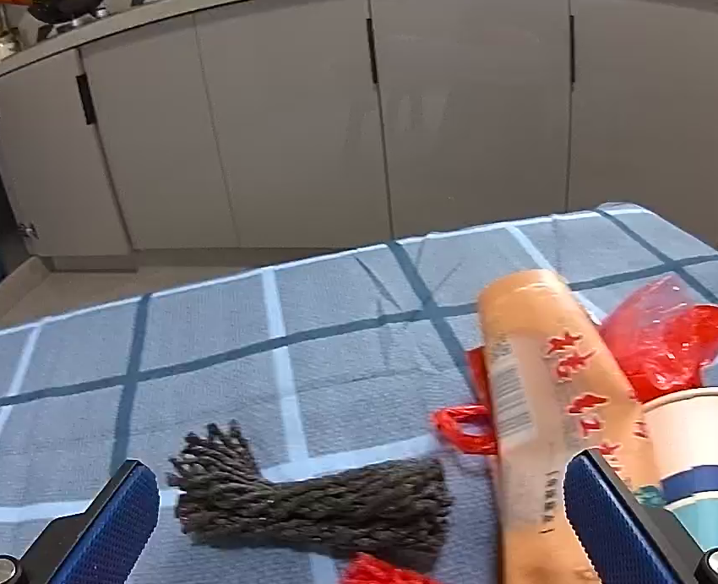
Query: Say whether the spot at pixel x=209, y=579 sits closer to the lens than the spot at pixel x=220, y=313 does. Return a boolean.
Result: True
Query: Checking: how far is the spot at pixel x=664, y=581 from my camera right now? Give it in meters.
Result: 0.062
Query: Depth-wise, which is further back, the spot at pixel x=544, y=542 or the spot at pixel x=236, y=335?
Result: spot at pixel x=236, y=335
